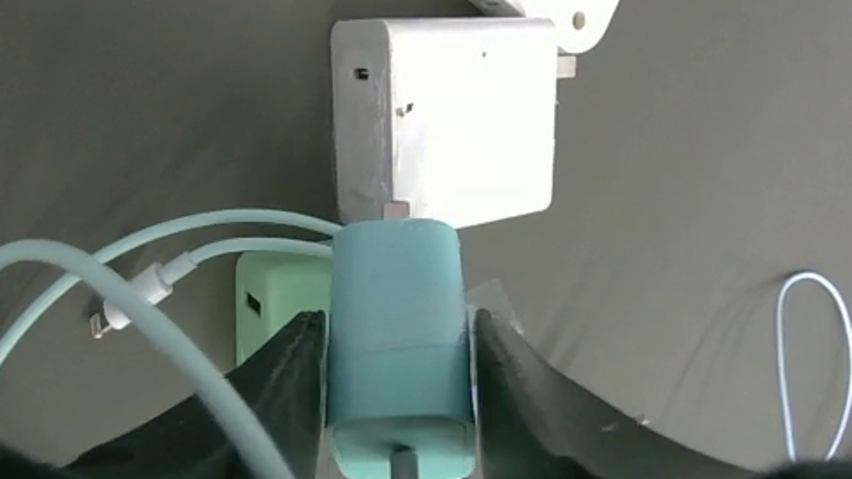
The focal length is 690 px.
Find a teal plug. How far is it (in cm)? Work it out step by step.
Location: (402, 346)
Edge pixels: (330, 439), (476, 439)
Size in the image = 476 - 330 = 146 px
Real size: about 2.7 cm
Depth = focal length * real size / size in the image = 690 * 2.7 / 146 = 12.8 cm
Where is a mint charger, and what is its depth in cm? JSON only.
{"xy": [270, 298], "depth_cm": 16.4}
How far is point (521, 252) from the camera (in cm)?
23.5
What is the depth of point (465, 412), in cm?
12.3
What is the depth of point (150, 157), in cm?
15.9
